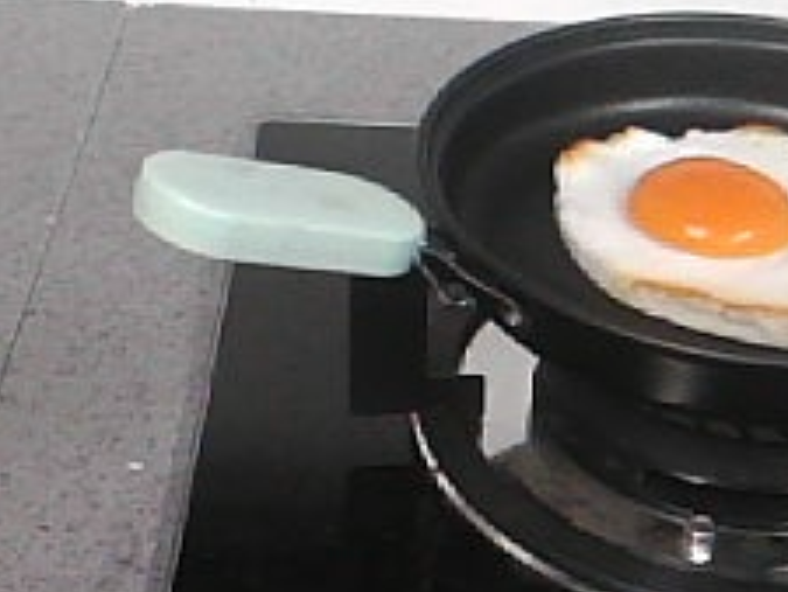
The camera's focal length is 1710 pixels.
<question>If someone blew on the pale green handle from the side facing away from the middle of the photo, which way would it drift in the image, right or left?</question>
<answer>Right</answer>
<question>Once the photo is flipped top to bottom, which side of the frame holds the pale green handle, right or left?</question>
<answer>Left</answer>
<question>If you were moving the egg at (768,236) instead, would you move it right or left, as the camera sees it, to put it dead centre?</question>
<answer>Left</answer>
